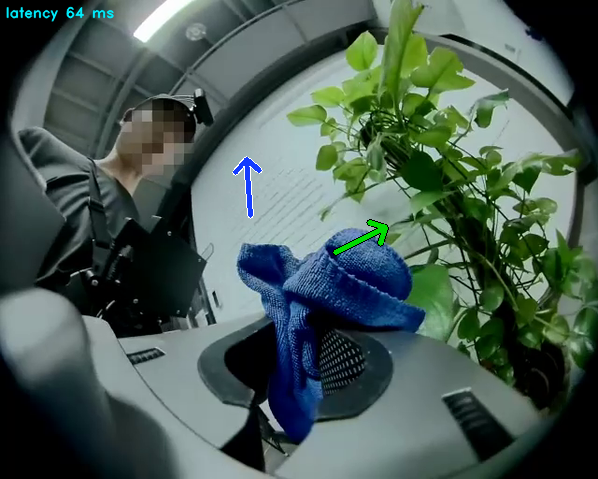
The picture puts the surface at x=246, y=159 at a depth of 134 cm.
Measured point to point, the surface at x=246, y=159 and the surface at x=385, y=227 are 144 cm apart.
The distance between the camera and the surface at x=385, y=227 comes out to 66 cm.
